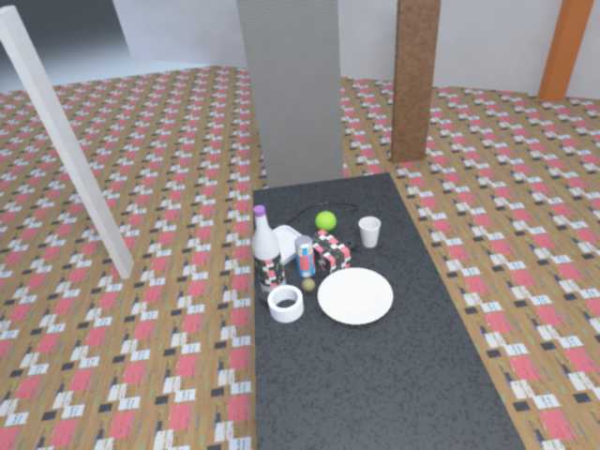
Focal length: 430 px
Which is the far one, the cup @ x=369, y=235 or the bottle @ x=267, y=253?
The cup

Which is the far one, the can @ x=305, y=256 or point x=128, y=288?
Point x=128, y=288

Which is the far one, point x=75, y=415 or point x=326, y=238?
Point x=75, y=415

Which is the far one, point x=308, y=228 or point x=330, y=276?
Point x=308, y=228

